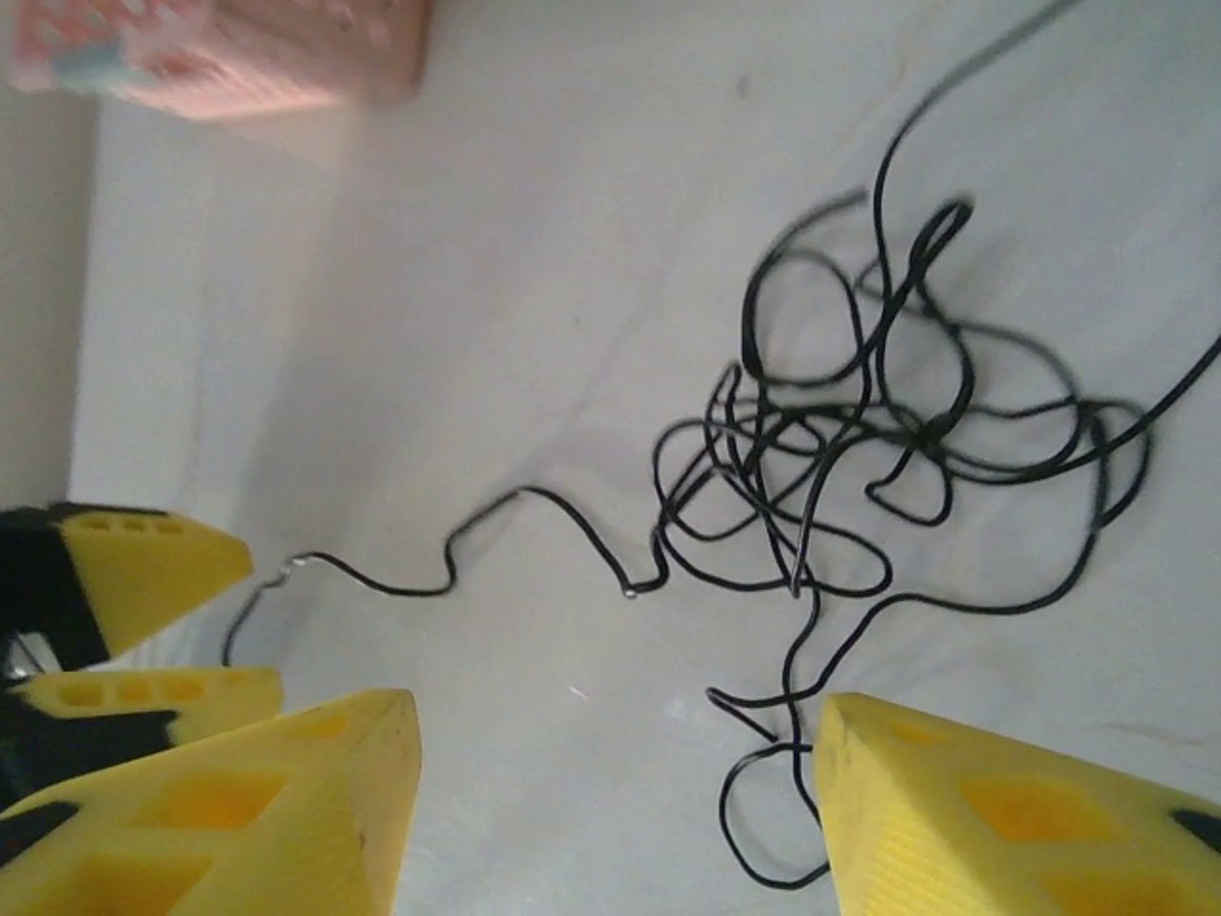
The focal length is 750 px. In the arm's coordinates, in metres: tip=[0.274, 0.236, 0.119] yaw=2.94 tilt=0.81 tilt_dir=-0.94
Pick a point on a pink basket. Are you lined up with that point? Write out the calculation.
Pink basket: at (193, 58)
Where the gripper would land, going straight down: (889, 619)
Error right in the image ~ -0.201 m
Error up in the image ~ 0.172 m
Image right, in the arm's axes = (cos(yaw), sin(yaw)) = (cos(2.94), sin(2.94)) = (-0.980, 0.200)
Image up, in the arm's axes = (-sin(yaw), cos(yaw)) = (-0.200, -0.980)
Move = error right * image right + error up * image up = -0.201 * (-0.980, 0.200) + 0.172 * (-0.200, -0.980) = (0.163, -0.209) m
Goal = tip + move = (0.274, 0.236) + (0.163, -0.209) = (0.437, 0.027) m
Distance to move = sqrt(0.163**2 + (-0.209)**2) = 0.265 m
Lined up (within 0.02 m)? 0.265 >= 0.02, so no
